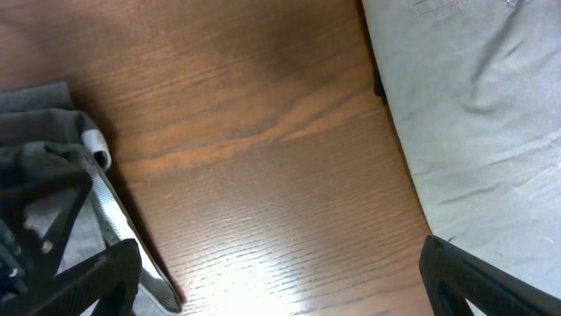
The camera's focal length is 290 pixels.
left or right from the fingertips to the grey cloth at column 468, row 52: right
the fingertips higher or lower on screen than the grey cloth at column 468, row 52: lower
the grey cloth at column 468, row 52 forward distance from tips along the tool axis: 17 cm
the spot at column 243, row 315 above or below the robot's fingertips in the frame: below
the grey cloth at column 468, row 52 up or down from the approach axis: up
